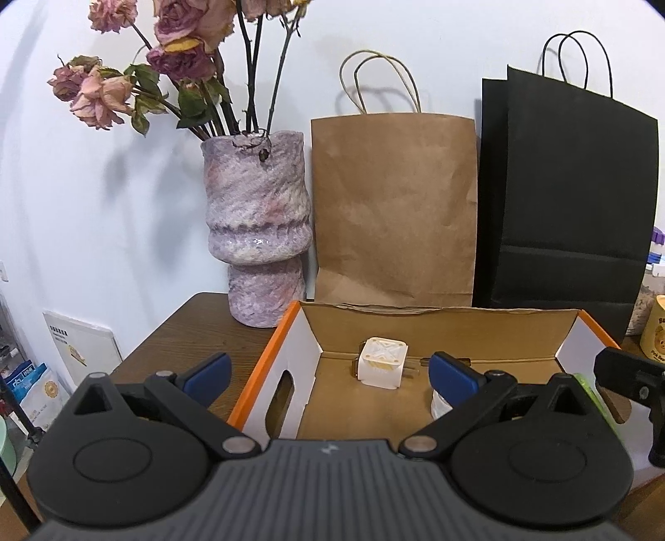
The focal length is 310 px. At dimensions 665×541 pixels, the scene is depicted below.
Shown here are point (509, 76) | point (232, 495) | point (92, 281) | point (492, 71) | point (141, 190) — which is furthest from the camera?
point (92, 281)

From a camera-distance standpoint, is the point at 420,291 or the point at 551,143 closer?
the point at 551,143

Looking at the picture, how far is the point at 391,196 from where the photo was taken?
0.348 metres

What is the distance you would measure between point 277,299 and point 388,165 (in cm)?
21.1

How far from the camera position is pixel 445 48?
1.018 feet

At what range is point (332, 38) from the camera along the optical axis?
1.085ft

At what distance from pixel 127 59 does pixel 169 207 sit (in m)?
0.310

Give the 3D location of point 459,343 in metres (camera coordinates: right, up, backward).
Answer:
(0.137, -0.070, -0.306)

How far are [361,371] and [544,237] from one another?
0.248 m

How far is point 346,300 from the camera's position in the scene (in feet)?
1.308

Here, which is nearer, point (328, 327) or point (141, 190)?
point (328, 327)

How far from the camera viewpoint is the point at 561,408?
8.0cm

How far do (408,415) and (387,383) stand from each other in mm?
40

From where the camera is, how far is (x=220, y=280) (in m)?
0.510

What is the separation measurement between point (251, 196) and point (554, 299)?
0.372 meters

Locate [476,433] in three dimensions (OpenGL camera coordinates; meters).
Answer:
(0.034, -0.036, -0.060)

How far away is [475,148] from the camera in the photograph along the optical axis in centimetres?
31.9

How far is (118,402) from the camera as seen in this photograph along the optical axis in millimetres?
67

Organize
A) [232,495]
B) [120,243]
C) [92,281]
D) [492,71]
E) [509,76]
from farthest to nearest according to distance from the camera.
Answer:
[92,281] > [120,243] > [492,71] > [509,76] > [232,495]

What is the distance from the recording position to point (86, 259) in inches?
22.25

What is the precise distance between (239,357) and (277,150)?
0.765ft

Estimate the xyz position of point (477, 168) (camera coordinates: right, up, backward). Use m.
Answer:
(0.189, 0.141, -0.351)

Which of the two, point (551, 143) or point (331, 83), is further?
point (331, 83)
